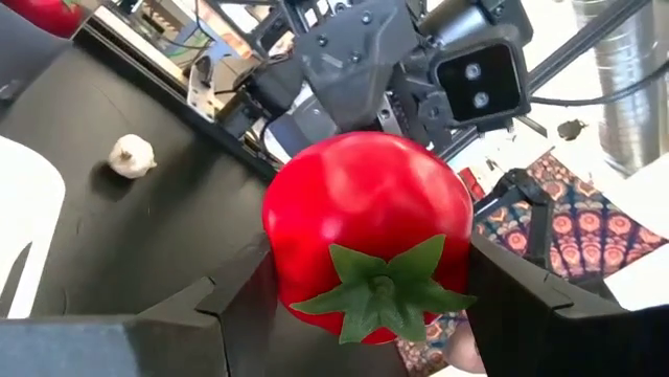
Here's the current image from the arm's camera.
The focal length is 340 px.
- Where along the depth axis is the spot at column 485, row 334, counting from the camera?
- Approximately 7.8 cm.
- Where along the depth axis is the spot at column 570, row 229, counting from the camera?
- Approximately 69.8 cm.
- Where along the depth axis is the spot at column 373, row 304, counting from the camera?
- Approximately 8.1 cm.
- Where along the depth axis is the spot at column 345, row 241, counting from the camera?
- Approximately 8.0 cm.
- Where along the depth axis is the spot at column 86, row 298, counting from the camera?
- Approximately 22.9 cm.
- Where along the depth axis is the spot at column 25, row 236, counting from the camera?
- Approximately 15.5 cm.
